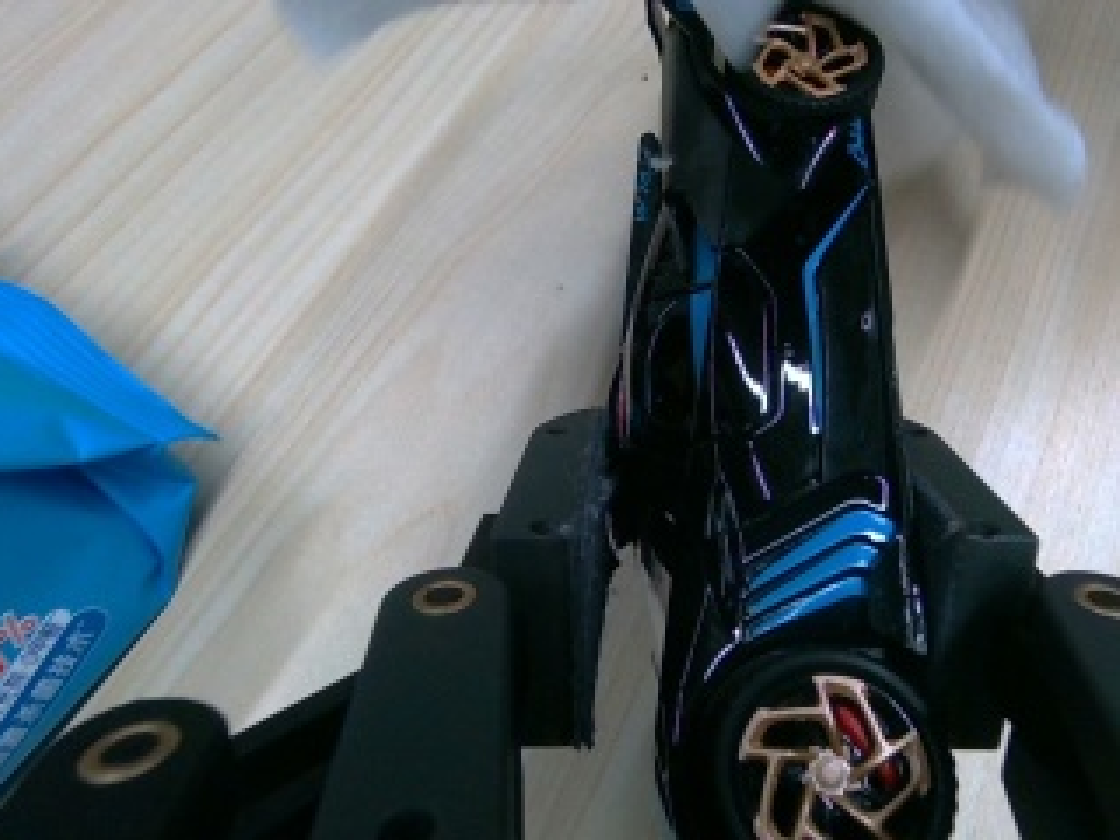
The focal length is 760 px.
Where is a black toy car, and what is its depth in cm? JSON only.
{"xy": [761, 512], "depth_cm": 7.6}
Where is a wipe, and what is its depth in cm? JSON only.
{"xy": [57, 488], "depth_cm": 11.9}
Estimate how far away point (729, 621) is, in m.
0.074
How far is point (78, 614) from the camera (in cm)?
12.4
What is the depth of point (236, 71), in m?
0.200
